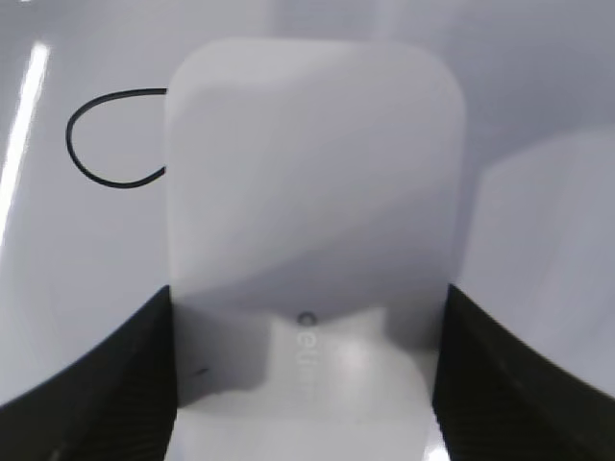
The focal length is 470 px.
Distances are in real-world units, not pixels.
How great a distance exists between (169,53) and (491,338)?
15.2cm

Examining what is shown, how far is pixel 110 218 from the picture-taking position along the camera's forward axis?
19.4cm

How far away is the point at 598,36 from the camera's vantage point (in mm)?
168

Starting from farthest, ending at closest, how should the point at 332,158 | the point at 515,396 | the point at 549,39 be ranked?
the point at 549,39, the point at 332,158, the point at 515,396

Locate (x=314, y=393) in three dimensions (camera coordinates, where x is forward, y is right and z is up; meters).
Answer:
(0.108, 0.001, -0.041)

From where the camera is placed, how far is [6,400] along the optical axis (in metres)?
0.22

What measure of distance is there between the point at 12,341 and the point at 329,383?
169mm

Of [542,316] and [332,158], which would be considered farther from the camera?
[542,316]

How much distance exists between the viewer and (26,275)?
0.20 m

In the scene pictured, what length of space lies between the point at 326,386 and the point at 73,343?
14.6 cm

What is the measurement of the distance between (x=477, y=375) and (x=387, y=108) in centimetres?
5.2

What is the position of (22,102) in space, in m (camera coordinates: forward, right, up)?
(0.187, -0.113, 0.044)

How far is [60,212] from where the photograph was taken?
19.5 centimetres

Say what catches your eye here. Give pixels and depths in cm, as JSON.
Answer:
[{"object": "eraser", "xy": [312, 192], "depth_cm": 9.5}]

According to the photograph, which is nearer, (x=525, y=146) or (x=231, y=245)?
(x=231, y=245)

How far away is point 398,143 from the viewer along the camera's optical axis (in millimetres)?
93

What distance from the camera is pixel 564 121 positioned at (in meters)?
0.17

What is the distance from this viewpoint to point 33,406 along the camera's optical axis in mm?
69
